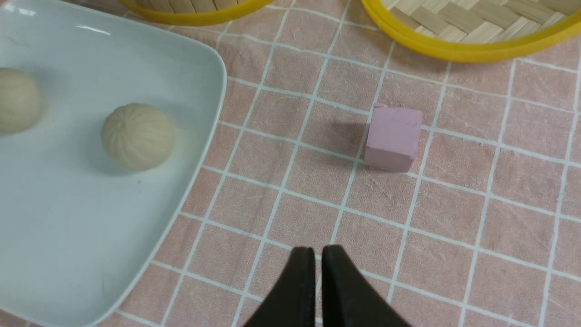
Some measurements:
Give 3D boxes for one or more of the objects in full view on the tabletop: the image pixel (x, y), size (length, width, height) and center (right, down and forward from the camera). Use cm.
pink cube: [392, 142]; [3.8, 3.4, 3.4]; [7.3, -1.6, 29.8] cm

